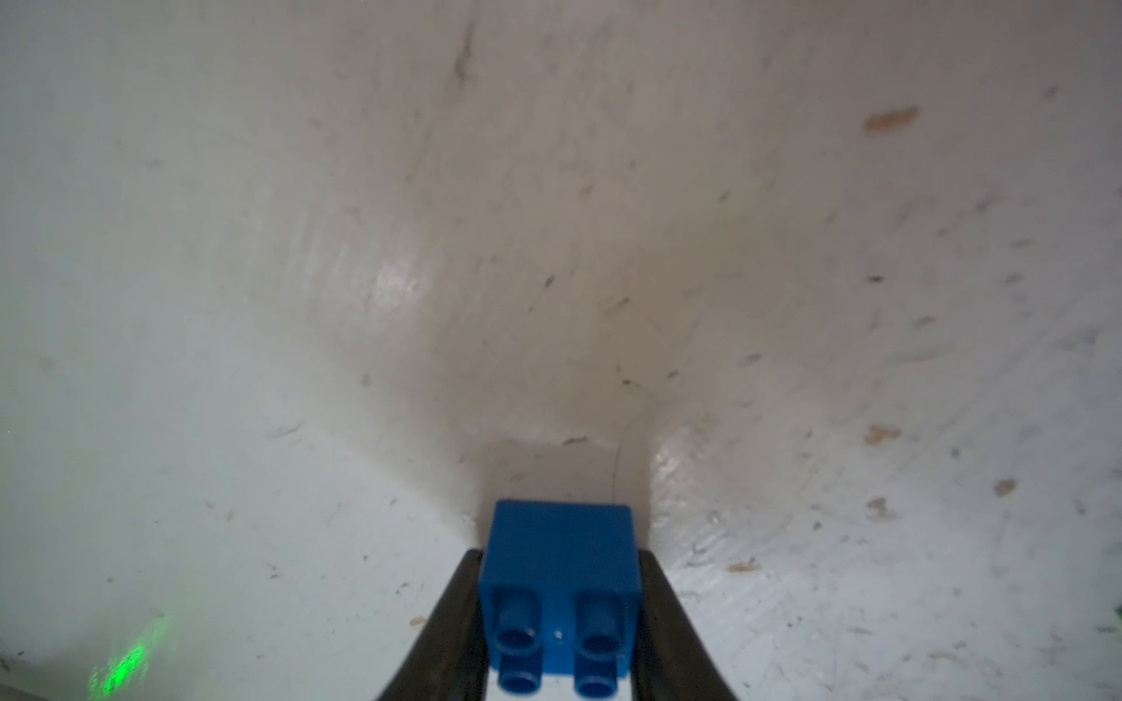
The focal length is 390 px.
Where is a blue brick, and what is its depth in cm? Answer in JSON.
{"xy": [558, 578], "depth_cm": 7.5}
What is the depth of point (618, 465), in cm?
8.4
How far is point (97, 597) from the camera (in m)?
0.120
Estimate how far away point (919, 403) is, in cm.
7.3
